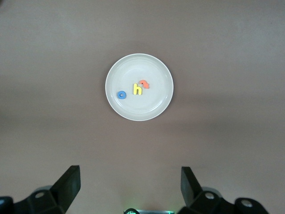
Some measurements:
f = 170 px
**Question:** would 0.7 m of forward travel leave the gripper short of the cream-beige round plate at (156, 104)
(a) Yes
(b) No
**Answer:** b

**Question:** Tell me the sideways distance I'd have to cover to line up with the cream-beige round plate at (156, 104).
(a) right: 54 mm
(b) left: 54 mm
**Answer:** a

